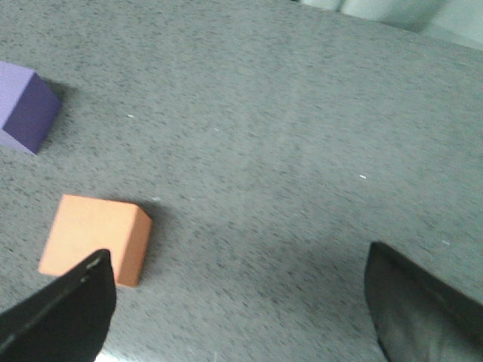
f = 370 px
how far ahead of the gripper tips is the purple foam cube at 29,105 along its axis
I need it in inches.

Around 9.2in forward.

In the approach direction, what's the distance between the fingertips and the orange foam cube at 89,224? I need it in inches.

That'd be 6.1in.

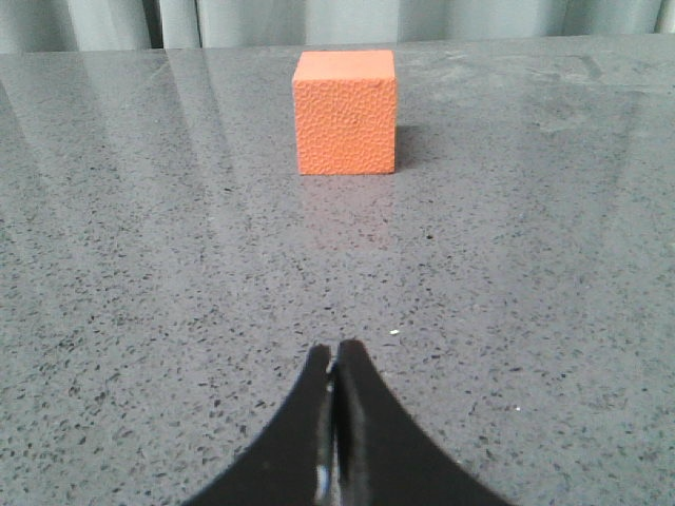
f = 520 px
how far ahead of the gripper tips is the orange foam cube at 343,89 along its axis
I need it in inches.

Around 8.3in forward.

